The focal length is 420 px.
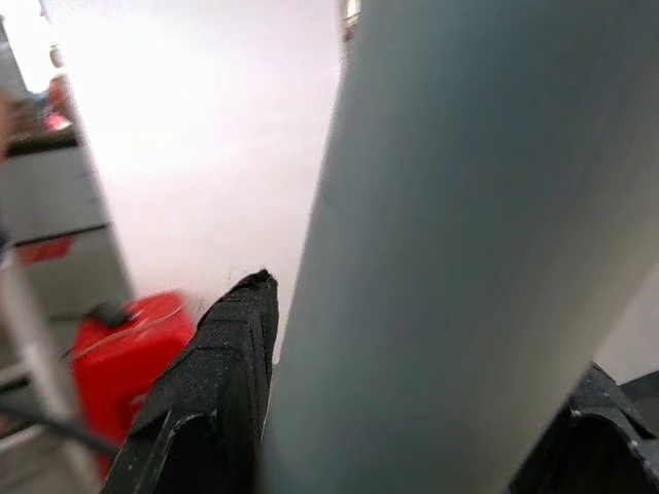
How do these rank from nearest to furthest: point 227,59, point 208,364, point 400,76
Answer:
point 400,76 → point 208,364 → point 227,59

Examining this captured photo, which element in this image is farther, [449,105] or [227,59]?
[227,59]

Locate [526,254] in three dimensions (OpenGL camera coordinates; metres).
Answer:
(0.021, -0.001, -0.044)

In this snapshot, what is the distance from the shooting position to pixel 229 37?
81.0 cm

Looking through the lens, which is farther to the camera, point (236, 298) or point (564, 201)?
point (236, 298)

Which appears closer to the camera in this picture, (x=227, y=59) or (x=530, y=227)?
(x=530, y=227)

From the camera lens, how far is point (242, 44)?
816 mm

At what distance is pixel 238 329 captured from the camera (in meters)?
0.07

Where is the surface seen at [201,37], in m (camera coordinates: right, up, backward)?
(-0.261, 0.412, -0.808)

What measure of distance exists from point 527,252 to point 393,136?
19 mm

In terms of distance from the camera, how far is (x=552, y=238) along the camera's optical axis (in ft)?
0.14

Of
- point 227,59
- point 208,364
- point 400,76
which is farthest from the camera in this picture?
point 227,59

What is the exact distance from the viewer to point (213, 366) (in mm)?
64

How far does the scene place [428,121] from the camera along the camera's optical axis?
38 millimetres

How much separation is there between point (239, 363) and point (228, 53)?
2.877ft

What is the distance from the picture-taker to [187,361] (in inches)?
2.59

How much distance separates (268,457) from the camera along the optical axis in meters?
0.06

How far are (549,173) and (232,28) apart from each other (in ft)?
2.95

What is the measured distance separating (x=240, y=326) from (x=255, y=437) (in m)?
0.02

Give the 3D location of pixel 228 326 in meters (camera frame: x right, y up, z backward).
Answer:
(-0.018, -0.014, -0.072)

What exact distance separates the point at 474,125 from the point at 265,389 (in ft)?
0.19

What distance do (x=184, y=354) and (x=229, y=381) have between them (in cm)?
1.0

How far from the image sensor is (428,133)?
0.04 metres
